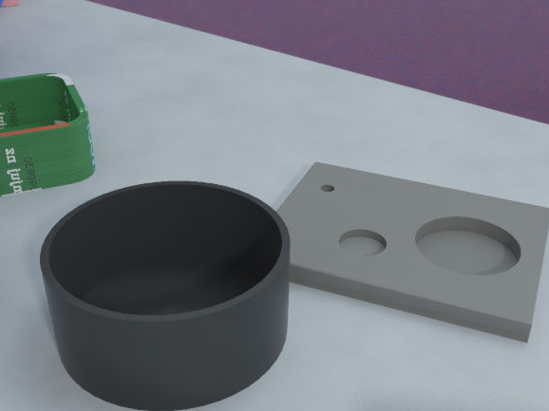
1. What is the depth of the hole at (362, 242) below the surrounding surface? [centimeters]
around 0.4 centimetres
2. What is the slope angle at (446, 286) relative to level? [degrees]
around 0 degrees
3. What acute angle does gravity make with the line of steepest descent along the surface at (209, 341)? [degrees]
around 0 degrees
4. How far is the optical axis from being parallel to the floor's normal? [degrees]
around 59 degrees
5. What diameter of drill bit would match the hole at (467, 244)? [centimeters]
around 4.1 centimetres
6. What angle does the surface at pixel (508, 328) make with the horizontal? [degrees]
around 90 degrees
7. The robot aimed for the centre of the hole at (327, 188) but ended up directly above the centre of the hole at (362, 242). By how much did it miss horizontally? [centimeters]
around 4.4 centimetres
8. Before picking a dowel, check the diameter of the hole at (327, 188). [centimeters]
around 0.6 centimetres
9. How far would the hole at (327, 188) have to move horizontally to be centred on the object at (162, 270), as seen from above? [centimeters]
around 10.1 centimetres
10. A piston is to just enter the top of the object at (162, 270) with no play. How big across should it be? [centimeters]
around 7.5 centimetres
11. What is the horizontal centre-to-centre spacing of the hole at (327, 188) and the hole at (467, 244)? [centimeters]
around 6.8 centimetres
